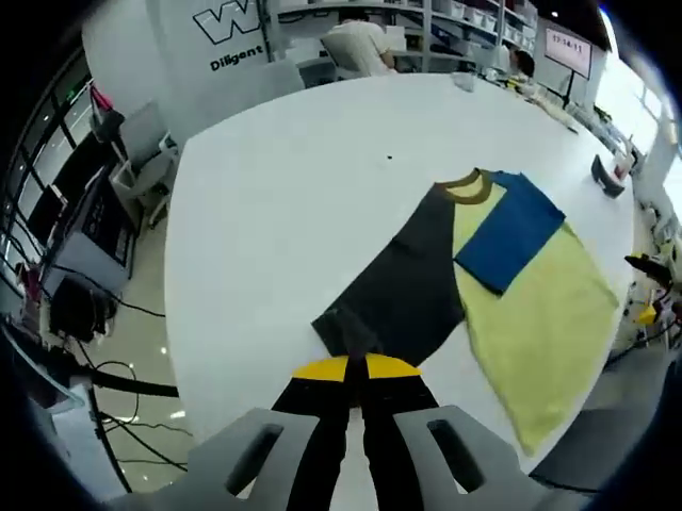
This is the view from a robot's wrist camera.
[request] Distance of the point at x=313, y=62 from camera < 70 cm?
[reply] Nope
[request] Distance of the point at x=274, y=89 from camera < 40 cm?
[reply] Nope
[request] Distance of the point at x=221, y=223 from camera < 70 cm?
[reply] Yep
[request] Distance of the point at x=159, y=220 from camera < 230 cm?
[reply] Yep
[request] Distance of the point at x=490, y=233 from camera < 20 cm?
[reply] Nope
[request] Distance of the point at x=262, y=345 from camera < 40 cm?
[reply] Yep
